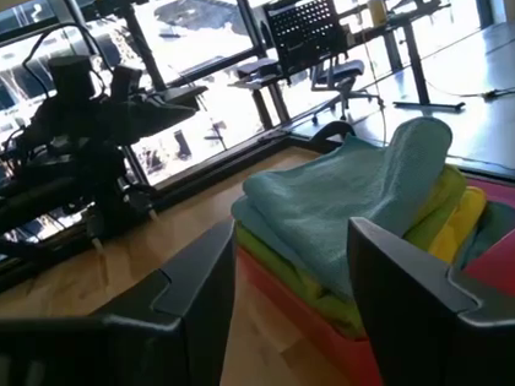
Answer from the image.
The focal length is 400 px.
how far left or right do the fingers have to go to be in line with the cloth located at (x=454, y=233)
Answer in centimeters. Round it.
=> 14 to the right
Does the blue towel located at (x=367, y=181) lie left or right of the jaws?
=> right
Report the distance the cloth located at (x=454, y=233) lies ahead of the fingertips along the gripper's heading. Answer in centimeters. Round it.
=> 18
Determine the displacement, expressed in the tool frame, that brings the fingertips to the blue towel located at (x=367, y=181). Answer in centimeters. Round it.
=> 9 to the right; 8 down; 23 forward
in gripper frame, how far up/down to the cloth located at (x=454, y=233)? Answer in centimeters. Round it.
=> 10 down
